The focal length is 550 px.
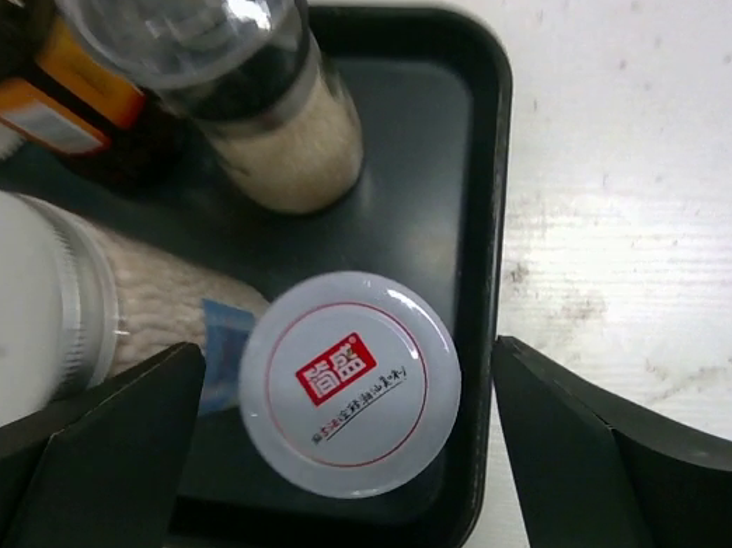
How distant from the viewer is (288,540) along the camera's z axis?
0.225m

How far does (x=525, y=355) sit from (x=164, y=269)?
9.7cm

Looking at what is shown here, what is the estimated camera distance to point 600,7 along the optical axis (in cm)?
25.9

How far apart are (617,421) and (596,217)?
6.92 inches

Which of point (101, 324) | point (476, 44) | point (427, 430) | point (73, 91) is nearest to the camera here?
point (101, 324)

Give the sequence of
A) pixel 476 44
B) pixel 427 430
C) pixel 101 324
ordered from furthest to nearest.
pixel 476 44 → pixel 427 430 → pixel 101 324

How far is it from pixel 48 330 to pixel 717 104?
0.900 ft

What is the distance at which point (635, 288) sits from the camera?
0.780ft

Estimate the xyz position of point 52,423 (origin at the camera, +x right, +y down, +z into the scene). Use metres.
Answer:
(-0.051, 0.025, 0.089)

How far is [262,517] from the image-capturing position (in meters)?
0.236

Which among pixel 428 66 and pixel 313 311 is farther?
pixel 428 66

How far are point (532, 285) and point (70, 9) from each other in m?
0.195

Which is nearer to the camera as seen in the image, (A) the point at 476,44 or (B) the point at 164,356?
(B) the point at 164,356

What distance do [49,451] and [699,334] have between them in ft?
0.792

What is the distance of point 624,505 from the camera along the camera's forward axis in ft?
0.243

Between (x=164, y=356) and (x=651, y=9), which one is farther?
(x=651, y=9)

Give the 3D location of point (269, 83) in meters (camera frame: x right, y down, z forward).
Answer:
(-0.027, -0.053, 0.153)

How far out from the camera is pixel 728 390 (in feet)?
0.744

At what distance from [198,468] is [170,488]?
131 mm

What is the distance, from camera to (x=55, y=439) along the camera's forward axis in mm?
82

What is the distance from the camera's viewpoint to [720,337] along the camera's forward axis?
230 millimetres

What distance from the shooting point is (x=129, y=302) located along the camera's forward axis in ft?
0.402

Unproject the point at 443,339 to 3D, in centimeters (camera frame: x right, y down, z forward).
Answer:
(2.1, 1.8, 15.2)
